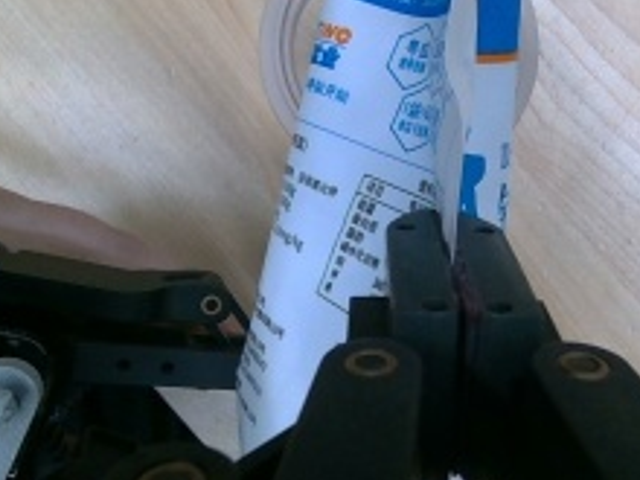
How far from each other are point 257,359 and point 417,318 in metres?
0.085

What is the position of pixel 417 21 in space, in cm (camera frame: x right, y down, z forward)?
(2.1, -4.7, 13.4)

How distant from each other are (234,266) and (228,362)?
11.0 centimetres

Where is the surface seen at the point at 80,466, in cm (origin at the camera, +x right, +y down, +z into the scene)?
(-6.1, 5.9, 17.0)

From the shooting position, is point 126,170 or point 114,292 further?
point 126,170

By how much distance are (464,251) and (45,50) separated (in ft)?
0.811

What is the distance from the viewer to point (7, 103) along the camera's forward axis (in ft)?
0.937

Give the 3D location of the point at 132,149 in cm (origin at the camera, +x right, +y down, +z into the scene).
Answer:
(-7.9, -3.9, 28.0)

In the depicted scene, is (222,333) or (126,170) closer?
(222,333)

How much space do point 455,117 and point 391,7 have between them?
3.7 cm

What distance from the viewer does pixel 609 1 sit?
25.9 centimetres

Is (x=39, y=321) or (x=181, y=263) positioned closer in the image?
(x=39, y=321)

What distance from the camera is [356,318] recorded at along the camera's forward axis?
0.093 meters

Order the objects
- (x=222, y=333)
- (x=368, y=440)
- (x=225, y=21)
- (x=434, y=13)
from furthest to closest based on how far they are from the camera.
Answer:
(x=225, y=21) > (x=222, y=333) > (x=434, y=13) > (x=368, y=440)

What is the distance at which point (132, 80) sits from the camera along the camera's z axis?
0.280 meters

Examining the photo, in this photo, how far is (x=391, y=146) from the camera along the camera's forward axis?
142mm

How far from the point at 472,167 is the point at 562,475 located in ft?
0.245

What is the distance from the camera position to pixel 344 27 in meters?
0.140

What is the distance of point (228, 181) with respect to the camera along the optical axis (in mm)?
276

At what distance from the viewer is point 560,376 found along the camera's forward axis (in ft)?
0.226

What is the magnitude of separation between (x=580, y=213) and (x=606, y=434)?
0.725ft

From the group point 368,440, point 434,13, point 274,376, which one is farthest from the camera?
point 274,376

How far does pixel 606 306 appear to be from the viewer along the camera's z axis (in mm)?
261
